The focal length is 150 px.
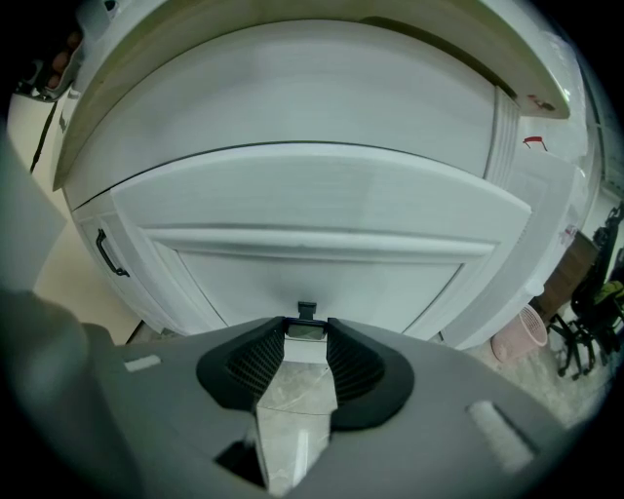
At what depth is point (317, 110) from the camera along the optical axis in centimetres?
5.6
